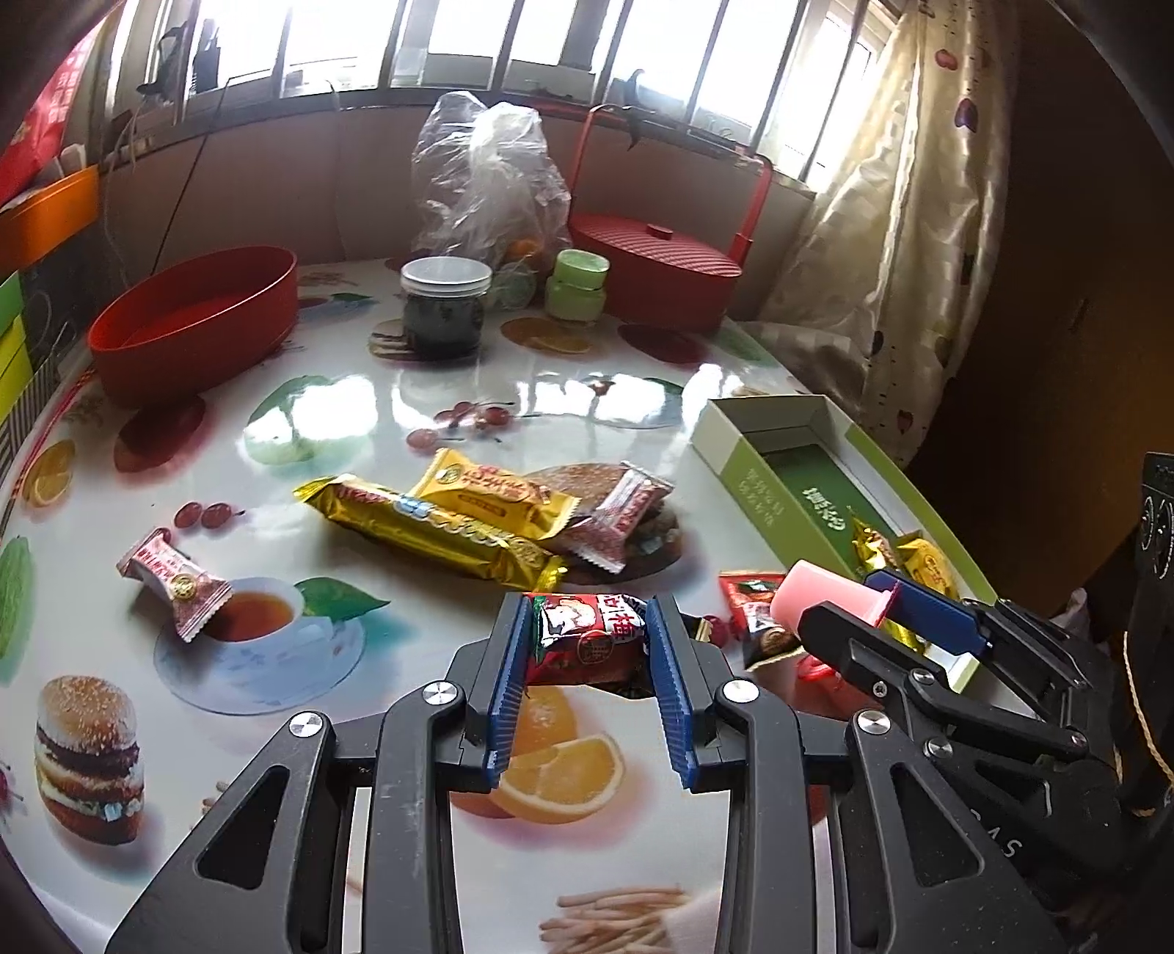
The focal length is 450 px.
true width of the long gold snack bar near (393, 518) = 0.9 inches
range to the shallow green-bottomed white box near (792, 459) = 12.8 inches
the red basket near (666, 279) distance from lens = 16.1 inches
the long gold snack bar near (393, 518) or the pink cup near (808, 584) in front = the pink cup
